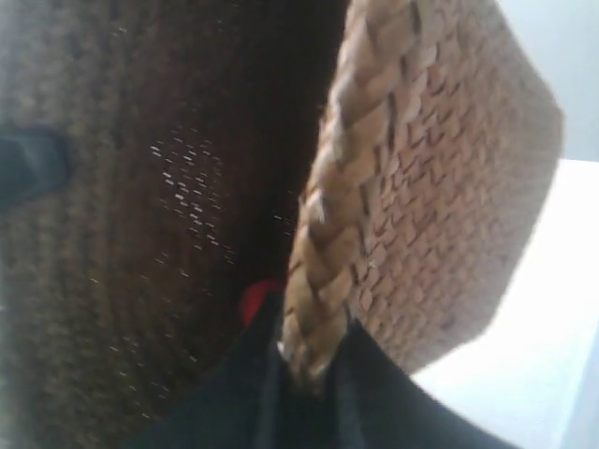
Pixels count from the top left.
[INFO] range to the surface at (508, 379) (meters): 0.420
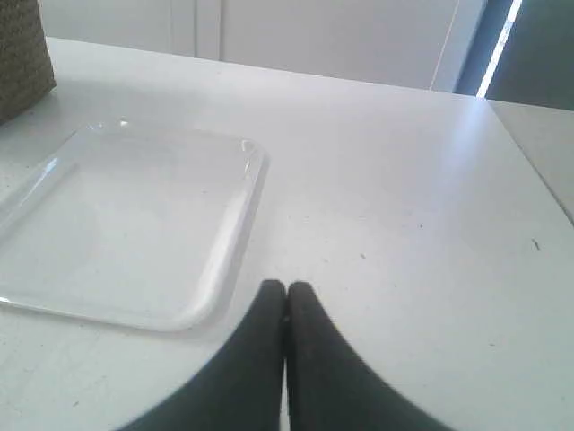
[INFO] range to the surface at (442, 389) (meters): 0.277
